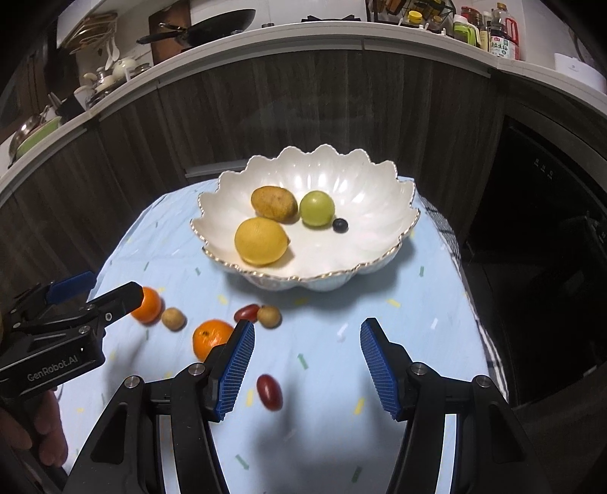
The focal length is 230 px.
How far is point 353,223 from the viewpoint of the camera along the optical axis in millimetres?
319

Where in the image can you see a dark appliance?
(549, 247)

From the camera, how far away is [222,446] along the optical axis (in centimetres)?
14.6

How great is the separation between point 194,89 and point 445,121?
27.17 inches

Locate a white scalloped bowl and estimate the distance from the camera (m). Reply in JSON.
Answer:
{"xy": [360, 235], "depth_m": 0.298}

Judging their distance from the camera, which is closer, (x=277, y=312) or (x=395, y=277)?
(x=277, y=312)

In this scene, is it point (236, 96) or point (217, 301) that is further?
point (236, 96)

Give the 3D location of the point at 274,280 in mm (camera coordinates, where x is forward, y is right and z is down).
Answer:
(194, -27, 15)

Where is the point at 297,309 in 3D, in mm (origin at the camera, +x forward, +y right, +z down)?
(242, -9, 49)

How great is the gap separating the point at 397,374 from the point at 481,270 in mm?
741

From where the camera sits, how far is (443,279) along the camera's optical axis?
23.7 cm

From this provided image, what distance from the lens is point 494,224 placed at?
51.4cm

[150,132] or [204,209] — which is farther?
[150,132]

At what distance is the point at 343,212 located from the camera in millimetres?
338

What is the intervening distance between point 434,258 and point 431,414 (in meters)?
0.247

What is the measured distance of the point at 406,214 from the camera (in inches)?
9.88

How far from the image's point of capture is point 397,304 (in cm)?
23.0

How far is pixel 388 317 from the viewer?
0.221 meters

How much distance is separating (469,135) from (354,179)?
457 millimetres

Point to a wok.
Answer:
(212,23)
